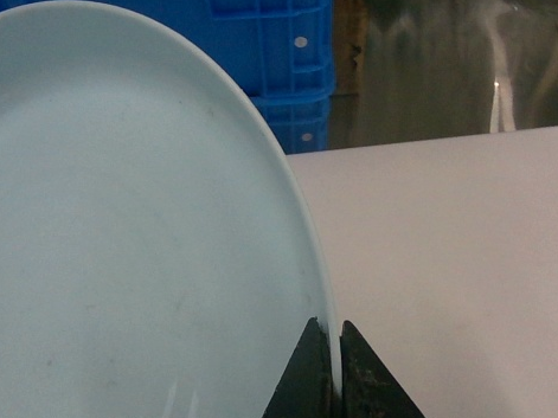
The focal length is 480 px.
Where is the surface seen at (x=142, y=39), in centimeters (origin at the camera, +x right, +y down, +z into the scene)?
(-3.3, -4.1, 11.6)

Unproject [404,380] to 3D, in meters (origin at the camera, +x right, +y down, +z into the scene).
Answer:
(0.087, 0.119, 0.321)

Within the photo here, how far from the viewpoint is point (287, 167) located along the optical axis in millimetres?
92

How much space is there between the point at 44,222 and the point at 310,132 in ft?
1.238

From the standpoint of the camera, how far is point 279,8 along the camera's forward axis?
39.3 cm

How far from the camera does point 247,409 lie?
10.9cm

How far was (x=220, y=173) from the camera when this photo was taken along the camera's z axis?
11.6cm

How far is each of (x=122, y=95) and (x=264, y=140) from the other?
55 mm

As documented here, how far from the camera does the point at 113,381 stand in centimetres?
12.5

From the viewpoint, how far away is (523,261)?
0.380 meters

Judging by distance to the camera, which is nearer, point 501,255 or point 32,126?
point 32,126

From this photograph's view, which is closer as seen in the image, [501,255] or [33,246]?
[33,246]

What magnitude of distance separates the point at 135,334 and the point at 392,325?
0.263 meters

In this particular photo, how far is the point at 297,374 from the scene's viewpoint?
0.078 m

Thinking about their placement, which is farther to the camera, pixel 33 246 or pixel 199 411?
pixel 33 246

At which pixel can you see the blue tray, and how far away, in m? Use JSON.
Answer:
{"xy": [277, 45], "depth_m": 0.419}

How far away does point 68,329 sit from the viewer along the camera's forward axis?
13.2 centimetres

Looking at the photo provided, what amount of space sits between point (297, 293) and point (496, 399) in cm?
27.9
